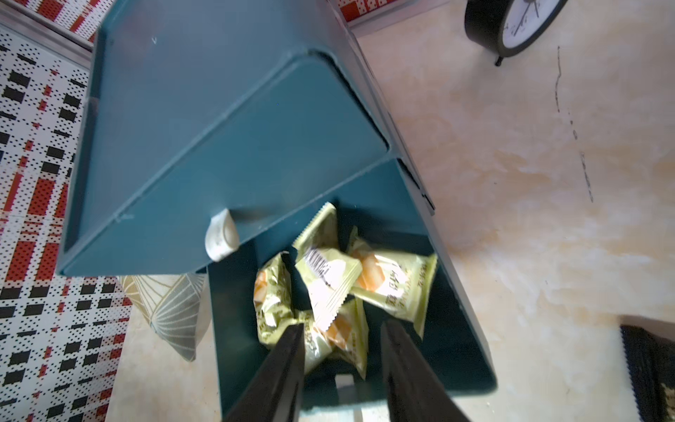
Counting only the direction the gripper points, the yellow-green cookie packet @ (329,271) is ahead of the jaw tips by 6.7cm.
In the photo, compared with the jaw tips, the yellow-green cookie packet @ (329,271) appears higher.
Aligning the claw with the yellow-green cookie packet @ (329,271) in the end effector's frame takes 0.8cm left and 2.4cm down.
